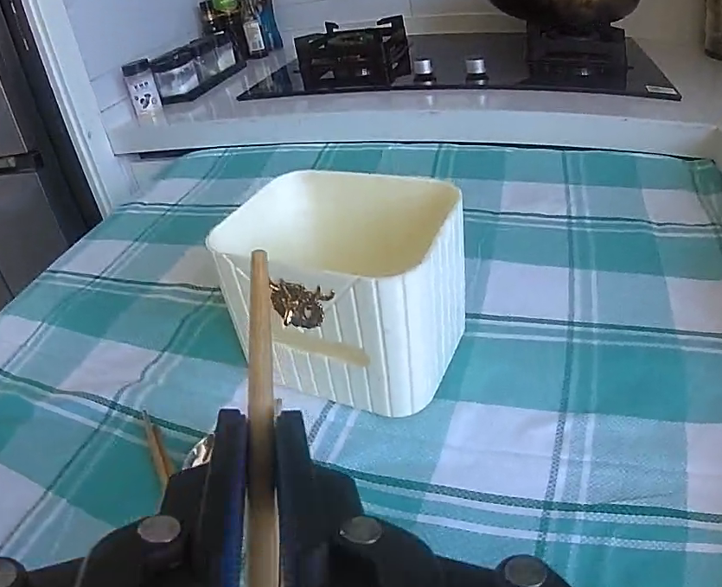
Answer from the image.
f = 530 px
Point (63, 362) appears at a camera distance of 46.7 centimetres.
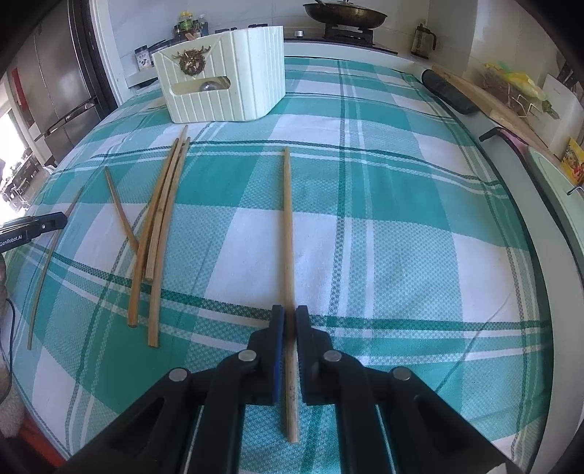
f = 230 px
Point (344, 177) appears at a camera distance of 18.6 centimetres.
